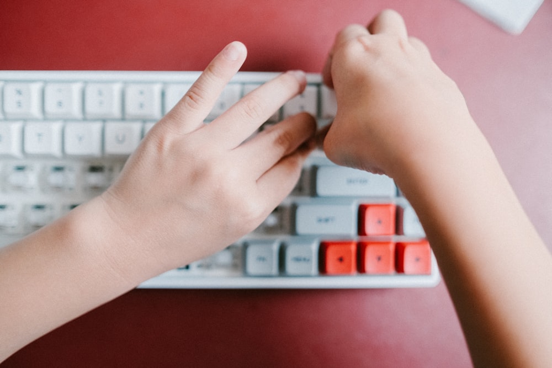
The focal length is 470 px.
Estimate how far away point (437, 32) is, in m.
0.274
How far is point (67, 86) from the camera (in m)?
0.240
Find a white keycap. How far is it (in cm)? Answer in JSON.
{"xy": [352, 182], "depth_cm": 24.0}
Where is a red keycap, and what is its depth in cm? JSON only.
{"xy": [377, 257], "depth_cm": 24.1}
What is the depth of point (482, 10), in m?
0.271
